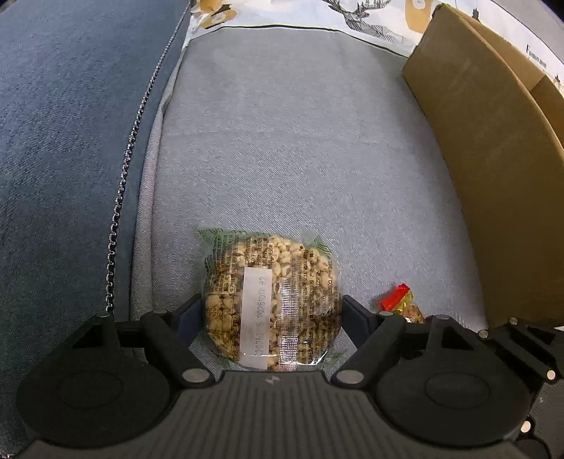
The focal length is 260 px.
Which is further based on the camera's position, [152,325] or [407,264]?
[407,264]

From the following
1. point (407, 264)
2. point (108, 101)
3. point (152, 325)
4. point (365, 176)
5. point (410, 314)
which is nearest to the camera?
point (152, 325)

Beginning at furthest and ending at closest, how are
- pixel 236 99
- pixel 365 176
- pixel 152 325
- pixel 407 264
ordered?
pixel 236 99 → pixel 365 176 → pixel 407 264 → pixel 152 325

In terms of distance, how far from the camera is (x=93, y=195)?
11.5 centimetres

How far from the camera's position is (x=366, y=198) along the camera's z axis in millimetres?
199

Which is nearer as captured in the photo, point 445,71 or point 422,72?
point 445,71

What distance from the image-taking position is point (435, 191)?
8.36 inches

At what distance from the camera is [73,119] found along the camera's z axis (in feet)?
0.295

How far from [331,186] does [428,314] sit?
12.7 cm

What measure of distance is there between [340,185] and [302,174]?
3.1cm

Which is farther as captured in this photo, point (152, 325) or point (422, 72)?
point (422, 72)

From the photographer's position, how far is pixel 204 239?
0.571 feet

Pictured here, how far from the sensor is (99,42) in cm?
9.6

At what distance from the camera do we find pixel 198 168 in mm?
198

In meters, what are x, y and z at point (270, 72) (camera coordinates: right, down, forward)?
(-0.005, -0.176, 0.243)

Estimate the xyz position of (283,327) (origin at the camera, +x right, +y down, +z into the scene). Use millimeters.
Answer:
(4, 44, 124)

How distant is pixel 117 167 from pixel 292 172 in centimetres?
12.9

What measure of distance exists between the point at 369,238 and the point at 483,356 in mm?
137

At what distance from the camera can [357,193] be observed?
0.657ft

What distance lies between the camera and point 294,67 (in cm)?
24.8

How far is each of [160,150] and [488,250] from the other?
0.306 meters

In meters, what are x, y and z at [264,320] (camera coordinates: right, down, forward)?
(-0.005, 0.041, 0.123)

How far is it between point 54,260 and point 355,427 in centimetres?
12.0
